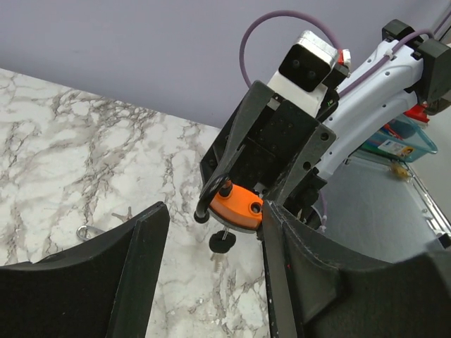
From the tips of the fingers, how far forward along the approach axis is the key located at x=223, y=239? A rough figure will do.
Approx. 4 cm

